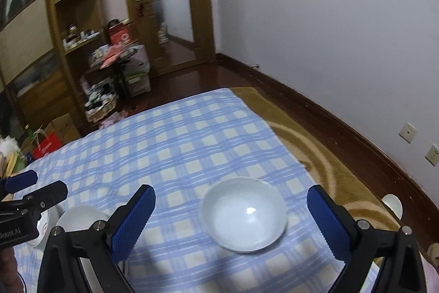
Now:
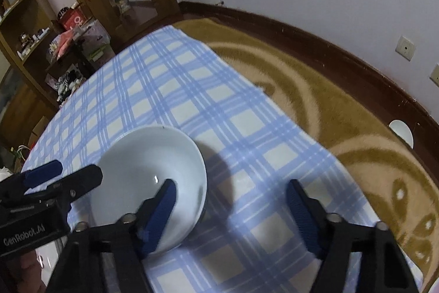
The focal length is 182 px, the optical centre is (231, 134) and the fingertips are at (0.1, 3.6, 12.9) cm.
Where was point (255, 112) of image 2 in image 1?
[300, 180]
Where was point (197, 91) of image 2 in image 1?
[263, 159]
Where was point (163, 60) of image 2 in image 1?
[232, 124]
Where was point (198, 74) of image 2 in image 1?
[262, 145]
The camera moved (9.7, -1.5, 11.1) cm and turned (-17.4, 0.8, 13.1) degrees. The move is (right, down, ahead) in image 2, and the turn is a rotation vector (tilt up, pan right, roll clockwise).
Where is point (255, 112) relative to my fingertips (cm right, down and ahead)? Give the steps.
Match in image 1: (300, 180)
Lens distortion: too large to triangulate
Depth ~ 20.0 cm
Right of the camera = (x - centre x) * depth / focal length = (255 - 231) * 20.0 / 182 = 2.6 cm
Down from the camera = (y - centre y) * depth / focal length = (112 - 134) * 20.0 / 182 = -2.4 cm
From the fingertips = (right, down, depth) - fingertips = (2.6, -2.4, 20.0) - (0.1, 3.6, 12.9) = (2.5, -6.0, 7.1) cm
Would the fingertips close on that exact spot? no
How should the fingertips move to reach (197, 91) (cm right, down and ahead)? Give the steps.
Match in image 1: (263, 159)
Lens distortion: small
Without the rotation = (263, 159) rotated by (17.4, -0.8, -13.1) degrees = (259, 96)
Disparity in x = 259 - 197 = 62 px
Pixels from centre = 259 - 231 = 28 px
Depth = (focal length * move right - pixels from centre * move ahead) / disparity = (182 * 9.7 - 28 * 11.1) / 62 = (1765.4 - 310.8) / 62 = 1454.6 / 62 = 23.5 cm
Right of the camera ~ -4.6 cm
Down from the camera ~ -5.6 cm
From the fingertips = (right, down, depth) - fingertips = (-4.6, -5.6, 23.5) - (0.1, 3.6, 12.9) = (-4.7, -9.2, 10.6) cm
Would the fingertips close on that exact spot? no
